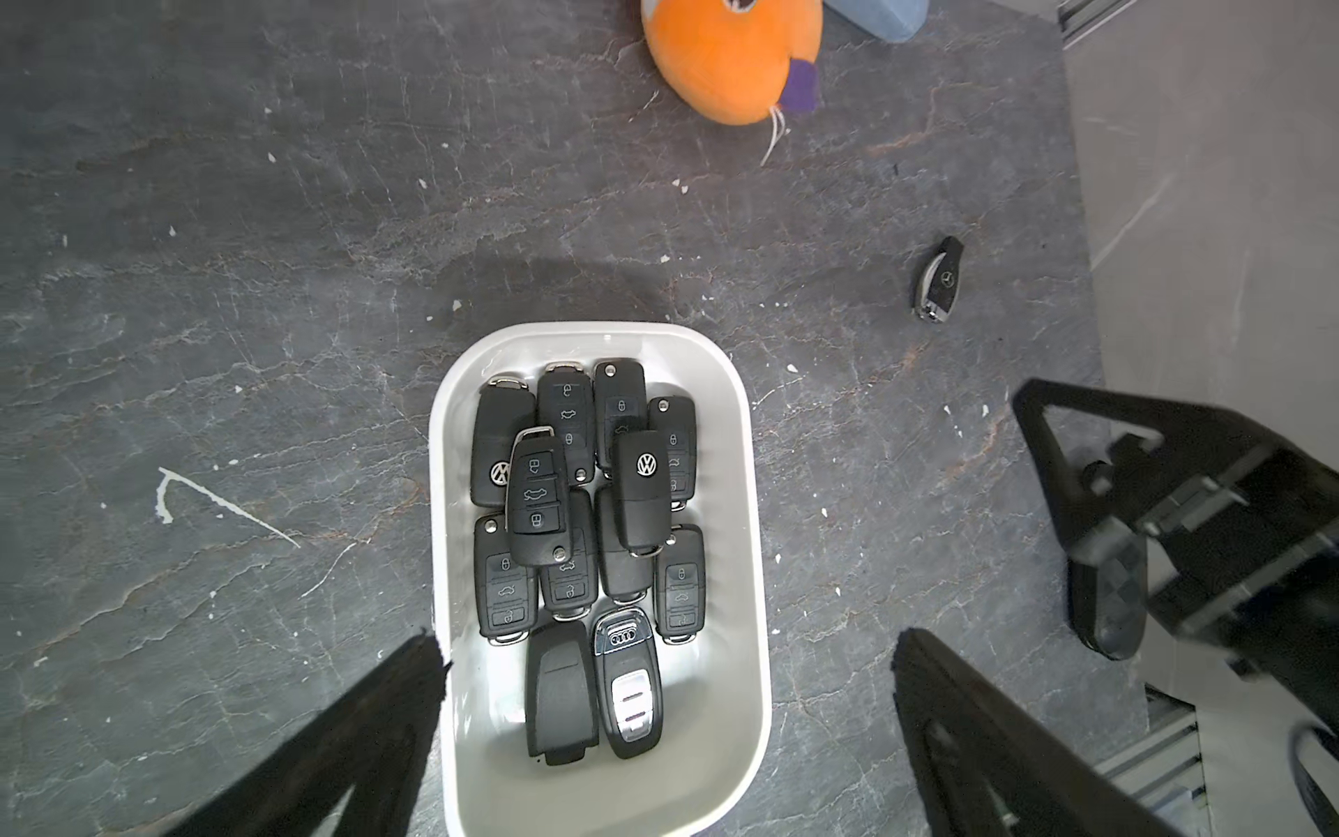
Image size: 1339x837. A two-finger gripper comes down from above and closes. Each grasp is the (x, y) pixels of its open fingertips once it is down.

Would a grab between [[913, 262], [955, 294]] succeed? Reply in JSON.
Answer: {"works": true}

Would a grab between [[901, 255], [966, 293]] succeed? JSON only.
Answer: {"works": true}

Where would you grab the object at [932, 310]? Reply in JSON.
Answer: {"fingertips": [[916, 240], [957, 320]]}

